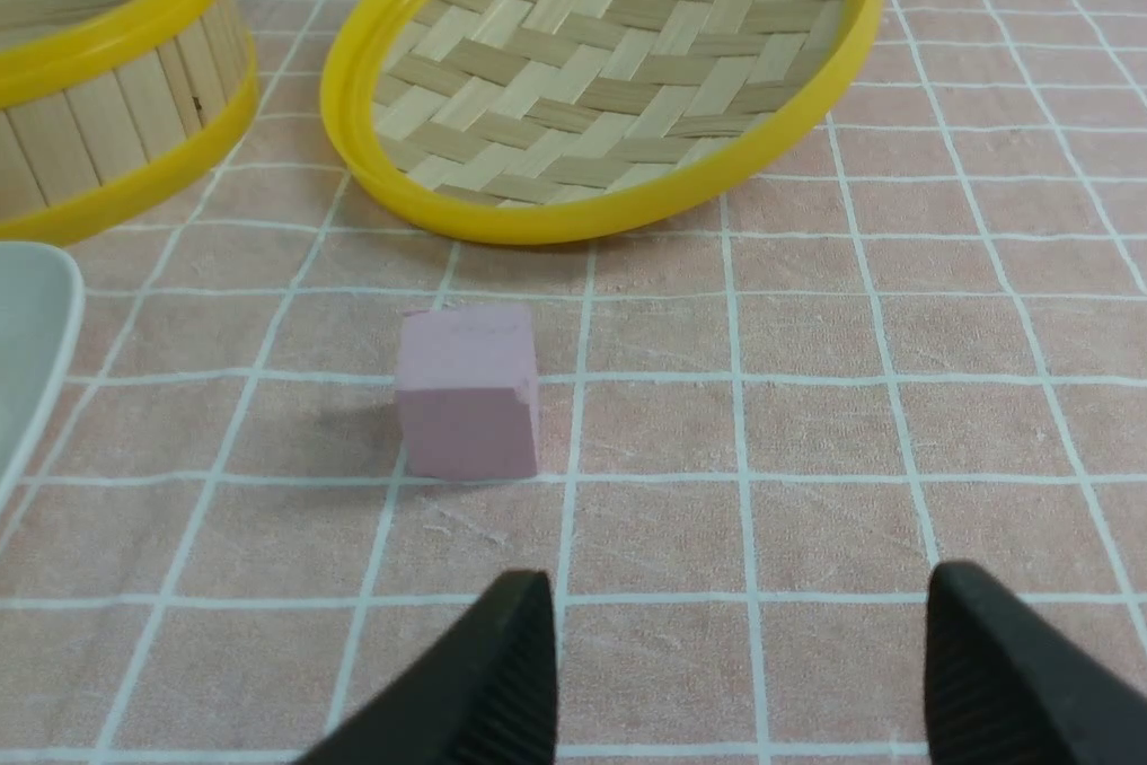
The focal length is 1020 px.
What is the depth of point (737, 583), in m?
0.260
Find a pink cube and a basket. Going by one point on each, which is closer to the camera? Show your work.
Pink cube: pixel (467, 383), depth ≈ 26.1 cm
Basket: pixel (563, 89), depth ≈ 41.5 cm
Compare the depths: 26.1 < 41.5
Closer: pink cube
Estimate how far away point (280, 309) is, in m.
0.334
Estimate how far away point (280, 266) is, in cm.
35.1
